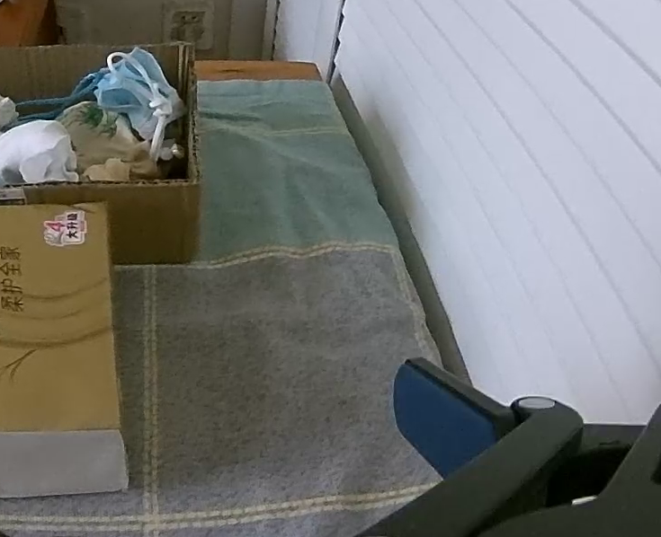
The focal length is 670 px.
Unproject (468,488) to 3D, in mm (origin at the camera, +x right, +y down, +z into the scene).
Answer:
(17, 25, 74)

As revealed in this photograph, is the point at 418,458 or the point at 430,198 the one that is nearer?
the point at 418,458

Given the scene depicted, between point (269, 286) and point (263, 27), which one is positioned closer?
point (269, 286)

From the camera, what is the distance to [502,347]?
0.337 meters

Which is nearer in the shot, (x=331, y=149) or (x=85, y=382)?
(x=85, y=382)

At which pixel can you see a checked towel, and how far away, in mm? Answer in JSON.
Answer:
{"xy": [268, 353], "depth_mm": 340}

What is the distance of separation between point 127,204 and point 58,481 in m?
0.146

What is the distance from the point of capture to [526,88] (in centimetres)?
30.0

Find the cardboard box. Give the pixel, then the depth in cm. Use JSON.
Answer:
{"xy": [16, 164], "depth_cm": 32.4}

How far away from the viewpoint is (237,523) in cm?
27.9

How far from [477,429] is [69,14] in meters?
1.061

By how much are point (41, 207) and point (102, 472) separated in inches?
5.29

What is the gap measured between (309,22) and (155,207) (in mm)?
531

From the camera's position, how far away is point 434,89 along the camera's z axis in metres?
0.397

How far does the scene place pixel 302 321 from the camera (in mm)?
357

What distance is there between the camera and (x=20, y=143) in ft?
1.058

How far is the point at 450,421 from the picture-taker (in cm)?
11.6

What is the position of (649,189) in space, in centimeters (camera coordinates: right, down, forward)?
(11.9, -2.6, 22.5)

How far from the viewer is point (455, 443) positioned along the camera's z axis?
0.373ft
